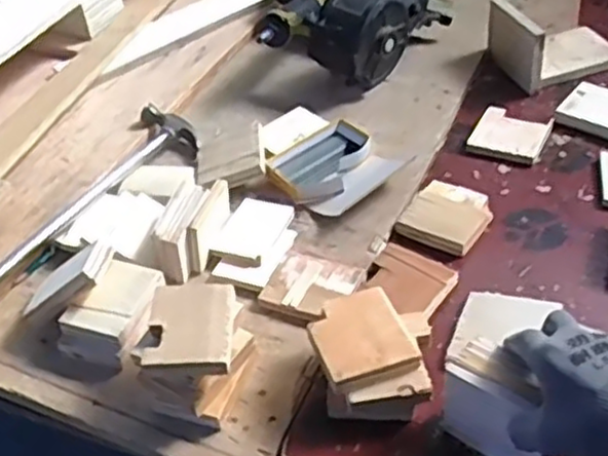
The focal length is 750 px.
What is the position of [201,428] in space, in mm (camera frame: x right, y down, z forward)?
(-92, 180, 675)

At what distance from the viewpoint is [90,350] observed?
731mm

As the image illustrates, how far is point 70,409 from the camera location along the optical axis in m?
0.702

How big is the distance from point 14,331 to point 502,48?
28.68 inches

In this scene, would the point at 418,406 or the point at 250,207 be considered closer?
the point at 418,406

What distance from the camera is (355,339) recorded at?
26.01 inches

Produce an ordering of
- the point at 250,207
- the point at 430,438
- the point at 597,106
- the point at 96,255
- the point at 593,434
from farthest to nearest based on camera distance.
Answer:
1. the point at 597,106
2. the point at 250,207
3. the point at 96,255
4. the point at 430,438
5. the point at 593,434

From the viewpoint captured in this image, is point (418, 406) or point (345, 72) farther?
point (345, 72)

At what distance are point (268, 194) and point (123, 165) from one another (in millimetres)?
177

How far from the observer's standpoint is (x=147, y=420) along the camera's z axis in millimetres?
686

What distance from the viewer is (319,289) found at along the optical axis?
761 mm

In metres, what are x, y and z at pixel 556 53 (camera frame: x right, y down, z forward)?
(0.365, -0.252, 1.088)

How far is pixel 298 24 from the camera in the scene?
0.994 m

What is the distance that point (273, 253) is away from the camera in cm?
81.8

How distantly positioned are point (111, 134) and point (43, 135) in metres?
0.084

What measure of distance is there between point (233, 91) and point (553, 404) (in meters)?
0.690

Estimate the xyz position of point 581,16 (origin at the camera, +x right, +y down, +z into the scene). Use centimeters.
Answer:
(41.4, -31.5, 112.2)

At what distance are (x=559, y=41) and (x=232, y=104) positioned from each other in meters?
0.482

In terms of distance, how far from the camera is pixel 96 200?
865mm

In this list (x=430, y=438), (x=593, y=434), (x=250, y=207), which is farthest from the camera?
(x=250, y=207)

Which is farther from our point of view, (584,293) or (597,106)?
(597,106)

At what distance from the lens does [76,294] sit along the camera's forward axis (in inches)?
28.97

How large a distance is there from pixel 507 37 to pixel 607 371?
63.2 centimetres
